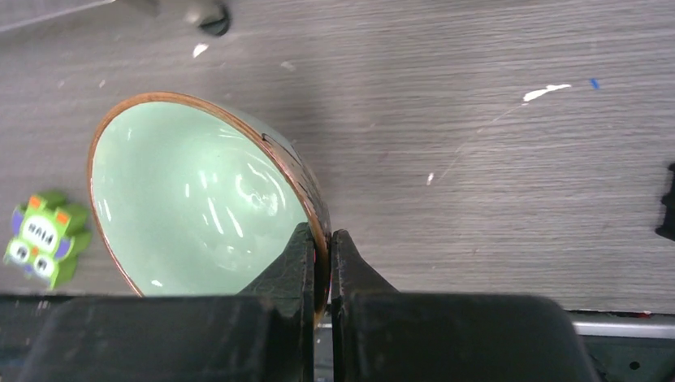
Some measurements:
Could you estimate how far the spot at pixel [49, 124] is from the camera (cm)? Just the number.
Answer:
27.2
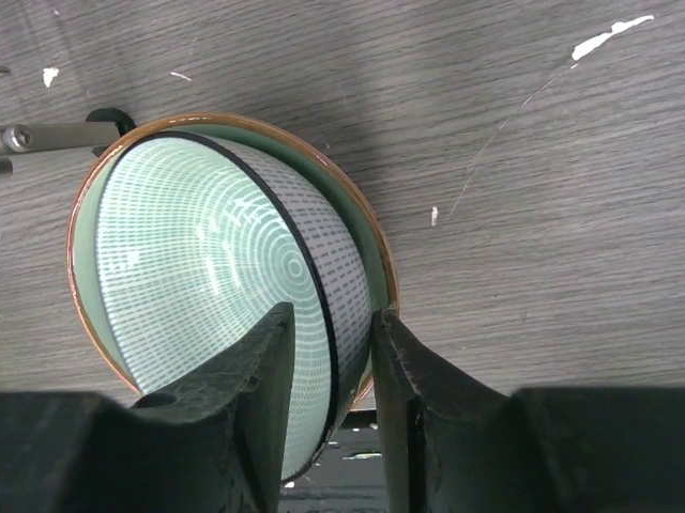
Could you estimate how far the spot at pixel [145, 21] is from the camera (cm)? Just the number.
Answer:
19.4
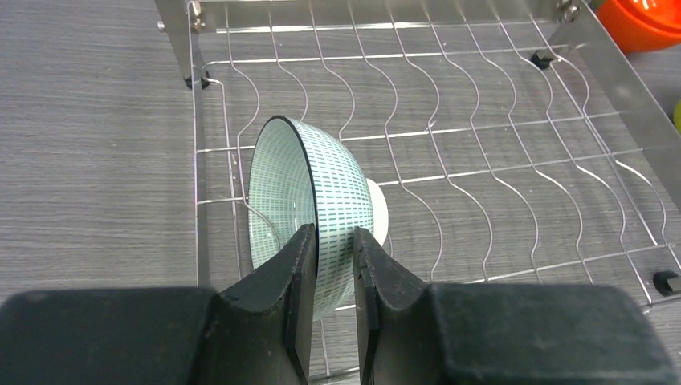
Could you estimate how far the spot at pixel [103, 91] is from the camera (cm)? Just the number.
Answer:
31.1
